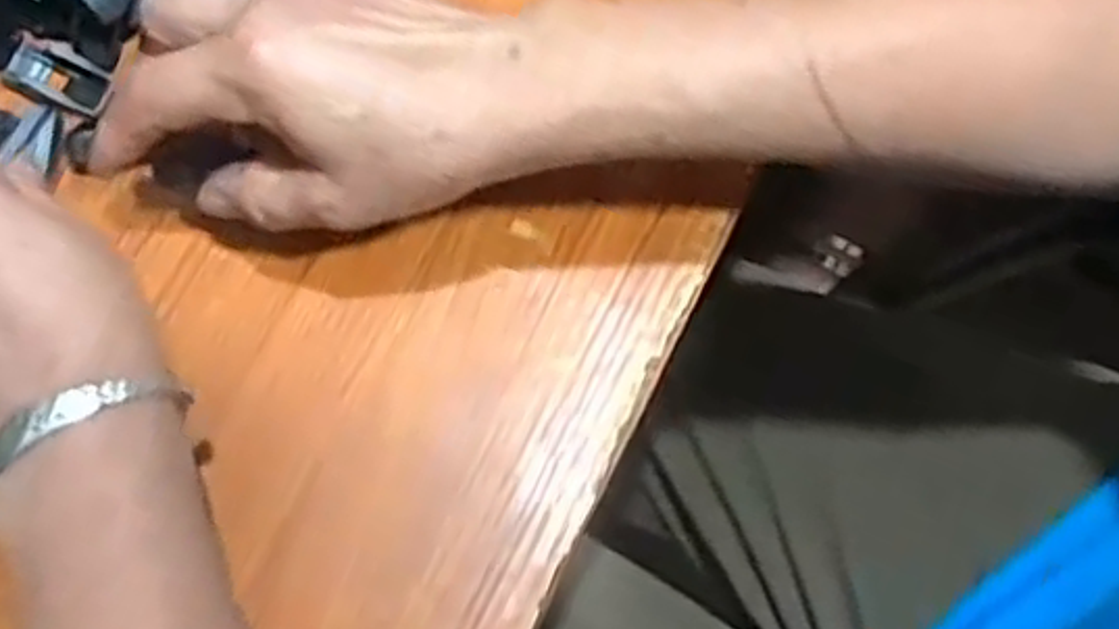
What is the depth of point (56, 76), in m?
0.439
